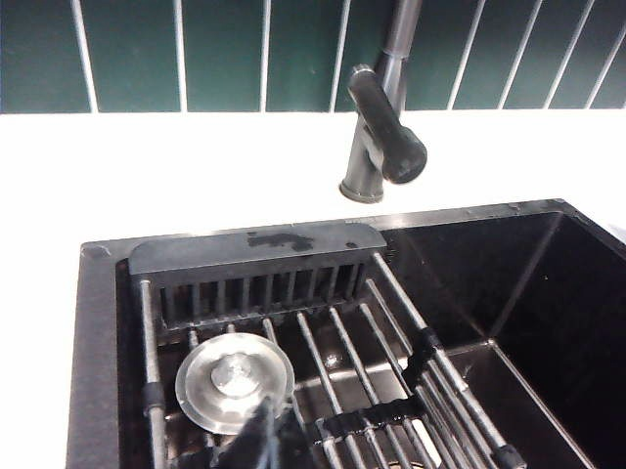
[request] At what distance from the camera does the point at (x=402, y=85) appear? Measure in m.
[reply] Depth: 0.390m.
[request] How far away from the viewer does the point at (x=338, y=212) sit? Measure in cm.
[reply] 43.1cm or so.
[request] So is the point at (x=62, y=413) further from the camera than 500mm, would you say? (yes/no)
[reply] No.
